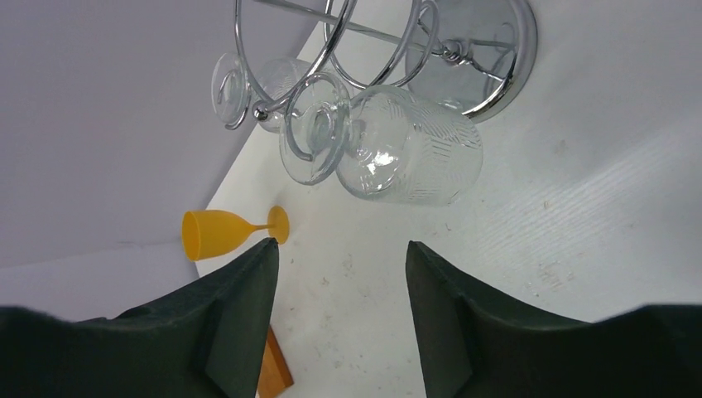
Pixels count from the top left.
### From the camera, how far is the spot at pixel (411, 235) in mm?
about 462 mm

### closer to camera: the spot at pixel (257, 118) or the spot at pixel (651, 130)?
the spot at pixel (257, 118)

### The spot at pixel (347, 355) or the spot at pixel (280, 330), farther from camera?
the spot at pixel (280, 330)

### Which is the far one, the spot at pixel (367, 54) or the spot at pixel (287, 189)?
the spot at pixel (287, 189)

